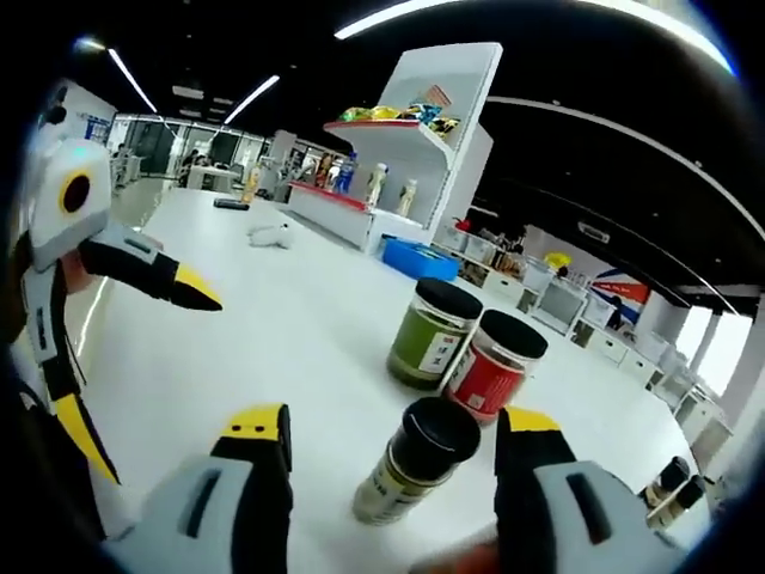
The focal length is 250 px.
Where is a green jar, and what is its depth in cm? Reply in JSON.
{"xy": [442, 313], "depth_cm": 26.7}
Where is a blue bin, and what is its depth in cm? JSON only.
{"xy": [415, 260], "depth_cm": 81.5}
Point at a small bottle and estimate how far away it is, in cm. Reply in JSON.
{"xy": [408, 194], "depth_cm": 106.0}
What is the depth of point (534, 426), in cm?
7.9
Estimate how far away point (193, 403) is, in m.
0.148
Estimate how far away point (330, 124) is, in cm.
110.9
